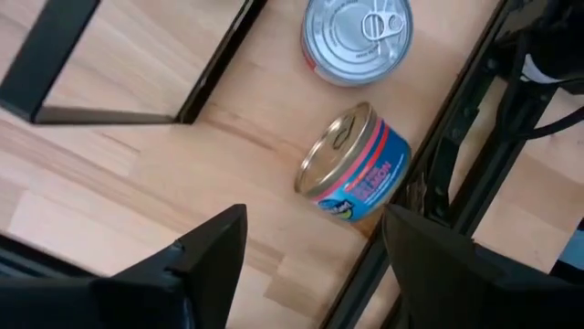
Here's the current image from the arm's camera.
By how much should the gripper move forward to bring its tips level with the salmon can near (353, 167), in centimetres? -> 8.9 centimetres
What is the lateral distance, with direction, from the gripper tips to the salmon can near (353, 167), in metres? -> right 0.030 metres
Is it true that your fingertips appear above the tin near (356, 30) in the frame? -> no
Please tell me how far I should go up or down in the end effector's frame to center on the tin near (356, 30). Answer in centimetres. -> up 7.2 centimetres
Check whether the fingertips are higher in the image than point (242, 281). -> yes
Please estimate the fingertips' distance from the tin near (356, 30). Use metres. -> 0.176 metres
